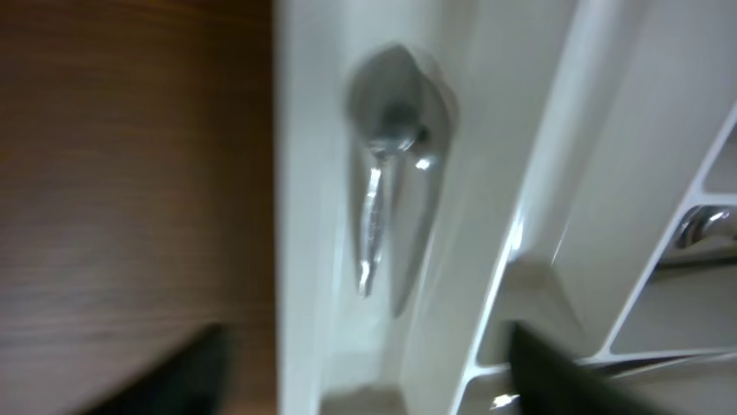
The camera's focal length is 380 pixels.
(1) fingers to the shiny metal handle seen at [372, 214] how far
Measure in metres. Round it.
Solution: Something like 0.10 metres.
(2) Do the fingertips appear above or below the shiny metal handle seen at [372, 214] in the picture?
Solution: The fingertips appear below the shiny metal handle seen at [372, 214] in the picture.
